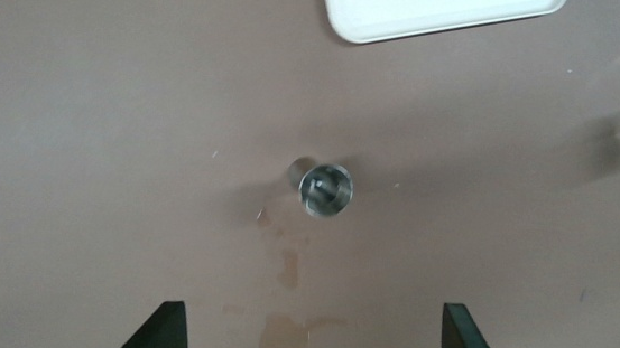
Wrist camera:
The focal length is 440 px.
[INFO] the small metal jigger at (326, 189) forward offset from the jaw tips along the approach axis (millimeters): 227
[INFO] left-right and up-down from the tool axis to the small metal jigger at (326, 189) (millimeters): left: 3 and up: 21
